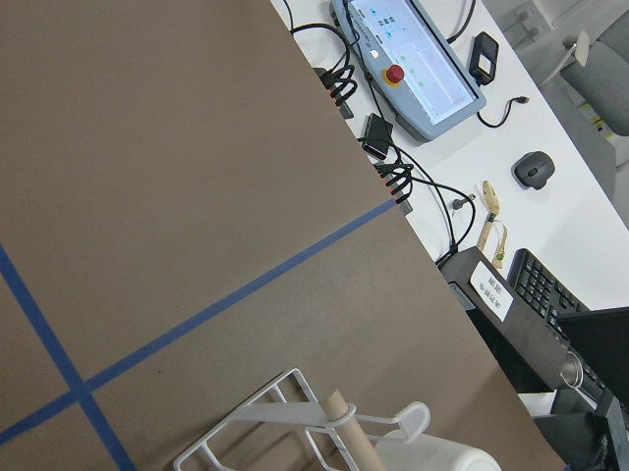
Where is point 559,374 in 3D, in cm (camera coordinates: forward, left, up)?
(67.6, -36.4, -21.0)

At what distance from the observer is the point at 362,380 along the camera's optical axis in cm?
47.6

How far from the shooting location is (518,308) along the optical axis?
681mm

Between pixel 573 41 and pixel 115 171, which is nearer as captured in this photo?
pixel 115 171

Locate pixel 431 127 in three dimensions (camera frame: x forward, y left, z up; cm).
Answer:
(77.4, -19.8, 18.2)

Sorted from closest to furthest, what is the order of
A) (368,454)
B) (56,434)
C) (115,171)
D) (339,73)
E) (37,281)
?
(368,454) → (56,434) → (37,281) → (115,171) → (339,73)

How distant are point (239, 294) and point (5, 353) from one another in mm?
190

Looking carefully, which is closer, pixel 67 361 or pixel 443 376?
pixel 67 361

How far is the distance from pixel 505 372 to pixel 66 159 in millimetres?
637

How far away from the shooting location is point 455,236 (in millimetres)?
763

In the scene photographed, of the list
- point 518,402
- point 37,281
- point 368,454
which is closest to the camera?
point 368,454

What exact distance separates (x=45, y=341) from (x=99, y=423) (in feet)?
0.249

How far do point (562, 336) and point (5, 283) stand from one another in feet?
2.593

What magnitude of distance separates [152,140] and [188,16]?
17.1cm

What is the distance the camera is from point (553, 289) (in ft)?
2.678

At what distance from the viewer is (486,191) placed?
0.826m

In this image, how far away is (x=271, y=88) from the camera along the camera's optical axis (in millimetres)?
541

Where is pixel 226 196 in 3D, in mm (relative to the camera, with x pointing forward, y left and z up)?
(467, 92, 38)

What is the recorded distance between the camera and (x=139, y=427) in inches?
14.32

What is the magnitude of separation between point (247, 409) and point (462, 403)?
27.5cm

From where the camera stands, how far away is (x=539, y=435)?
570mm

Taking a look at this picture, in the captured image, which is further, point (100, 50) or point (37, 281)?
point (100, 50)

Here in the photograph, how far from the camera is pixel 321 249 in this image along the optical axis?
0.503 meters
